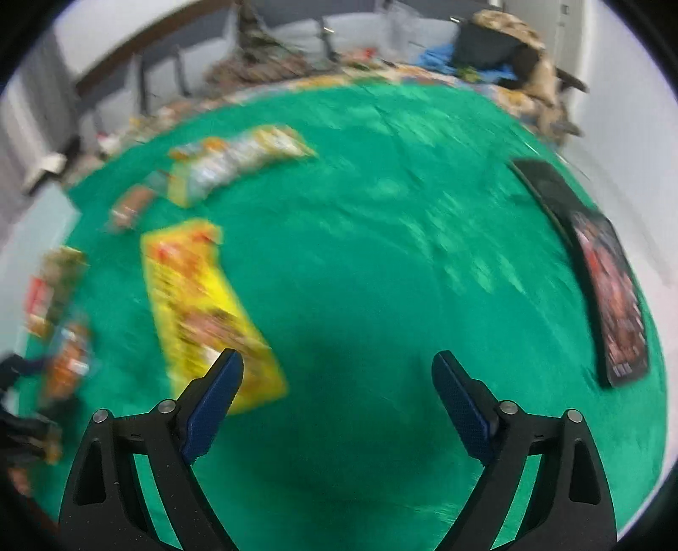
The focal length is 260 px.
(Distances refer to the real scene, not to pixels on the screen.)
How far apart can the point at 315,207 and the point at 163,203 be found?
21.2cm

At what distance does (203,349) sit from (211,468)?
8.1cm

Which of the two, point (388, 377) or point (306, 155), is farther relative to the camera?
point (306, 155)

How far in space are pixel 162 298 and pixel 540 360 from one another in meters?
0.286

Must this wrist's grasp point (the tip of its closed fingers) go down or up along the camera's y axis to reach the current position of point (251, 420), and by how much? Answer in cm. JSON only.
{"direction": "down", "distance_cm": 4.8}

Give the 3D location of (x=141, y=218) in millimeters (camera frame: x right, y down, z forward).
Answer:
(-246, -79, 257)

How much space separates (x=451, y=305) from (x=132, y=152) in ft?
2.348

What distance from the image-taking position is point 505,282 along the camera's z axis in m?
0.167

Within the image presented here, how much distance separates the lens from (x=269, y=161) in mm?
263

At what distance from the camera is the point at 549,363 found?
13.0cm

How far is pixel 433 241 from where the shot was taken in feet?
0.632

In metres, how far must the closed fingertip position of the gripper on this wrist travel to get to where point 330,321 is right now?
0.040

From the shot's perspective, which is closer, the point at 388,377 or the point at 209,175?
the point at 388,377

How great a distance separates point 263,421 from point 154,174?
411 millimetres

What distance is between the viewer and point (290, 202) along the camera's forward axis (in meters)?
0.233

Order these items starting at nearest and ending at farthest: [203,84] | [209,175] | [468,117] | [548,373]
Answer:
[548,373]
[209,175]
[468,117]
[203,84]

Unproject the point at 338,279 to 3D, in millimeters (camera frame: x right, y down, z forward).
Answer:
(2, -2, 183)

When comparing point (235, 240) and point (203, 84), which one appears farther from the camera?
point (203, 84)

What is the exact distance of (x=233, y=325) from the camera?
17.0 cm

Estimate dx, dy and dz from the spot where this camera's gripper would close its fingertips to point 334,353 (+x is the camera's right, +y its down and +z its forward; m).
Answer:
(-0.002, 0.008, 0.027)

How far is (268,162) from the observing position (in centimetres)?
26.4

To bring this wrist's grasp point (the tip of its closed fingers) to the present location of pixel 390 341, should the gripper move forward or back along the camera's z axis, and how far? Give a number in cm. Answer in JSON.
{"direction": "forward", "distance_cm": 2.7}

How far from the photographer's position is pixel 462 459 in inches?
4.40

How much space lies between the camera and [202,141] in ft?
1.169

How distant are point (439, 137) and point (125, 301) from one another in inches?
15.92

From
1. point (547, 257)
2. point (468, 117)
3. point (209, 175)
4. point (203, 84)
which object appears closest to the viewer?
point (547, 257)

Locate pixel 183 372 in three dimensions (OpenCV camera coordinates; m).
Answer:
(-0.105, 0.063, 0.151)
